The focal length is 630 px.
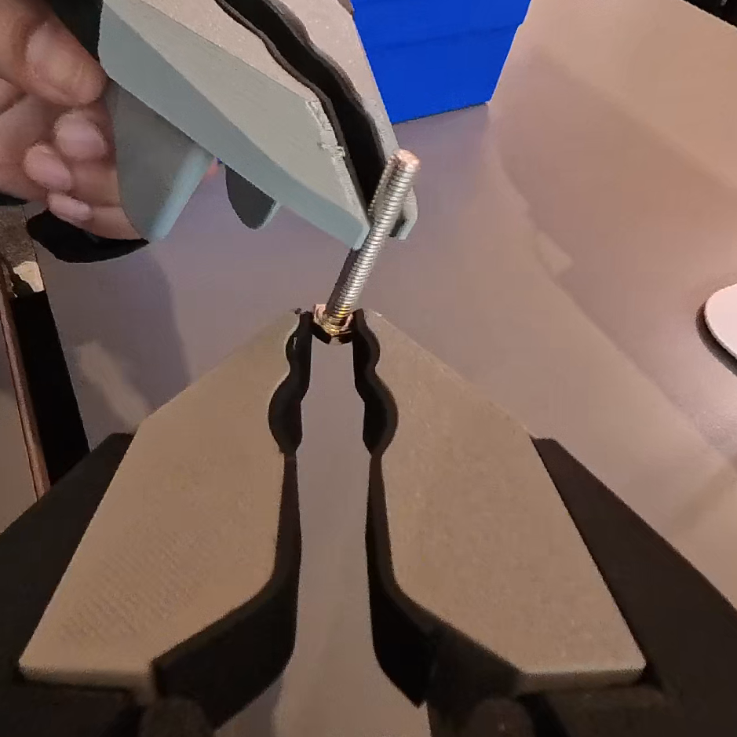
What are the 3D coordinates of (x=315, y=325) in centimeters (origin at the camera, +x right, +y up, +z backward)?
(-1.2, 0.9, -13.2)

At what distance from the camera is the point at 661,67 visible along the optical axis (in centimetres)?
49.5

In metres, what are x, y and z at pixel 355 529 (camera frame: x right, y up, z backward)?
(-0.006, -0.057, -0.218)

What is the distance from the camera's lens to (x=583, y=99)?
1.471ft

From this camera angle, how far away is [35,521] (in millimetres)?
78

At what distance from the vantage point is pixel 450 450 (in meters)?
0.093

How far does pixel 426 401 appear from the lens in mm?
104

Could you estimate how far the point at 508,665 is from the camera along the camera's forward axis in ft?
0.212

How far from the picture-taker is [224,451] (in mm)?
91

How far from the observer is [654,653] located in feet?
0.221

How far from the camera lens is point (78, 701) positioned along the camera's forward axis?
0.059 m
